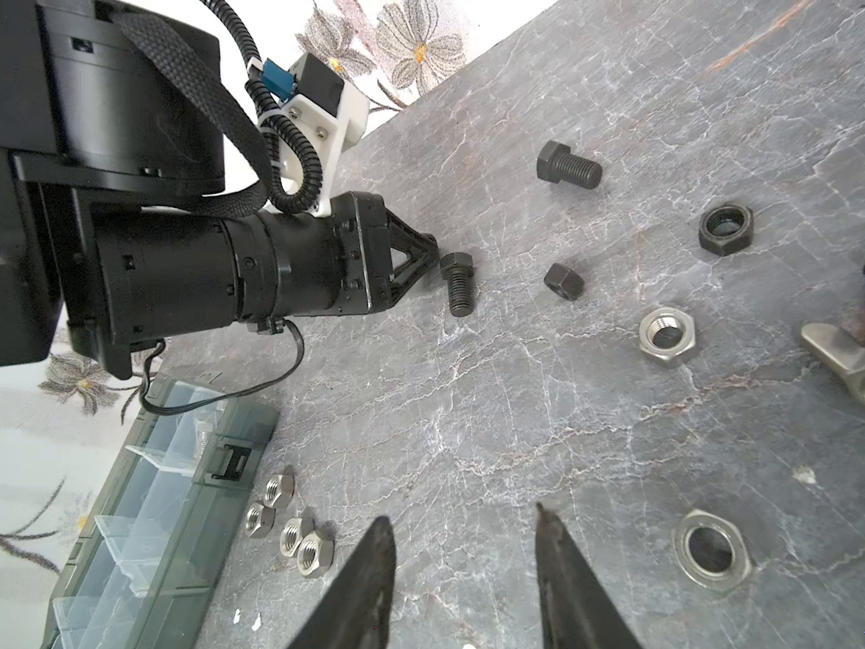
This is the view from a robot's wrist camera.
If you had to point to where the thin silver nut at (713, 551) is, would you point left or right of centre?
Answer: right
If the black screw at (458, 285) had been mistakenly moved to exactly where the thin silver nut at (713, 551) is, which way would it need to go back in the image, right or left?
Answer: left
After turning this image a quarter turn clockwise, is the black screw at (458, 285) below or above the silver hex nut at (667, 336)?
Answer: above
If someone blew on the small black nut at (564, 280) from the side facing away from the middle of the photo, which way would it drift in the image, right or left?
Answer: left
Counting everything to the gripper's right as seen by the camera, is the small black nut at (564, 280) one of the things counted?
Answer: yes
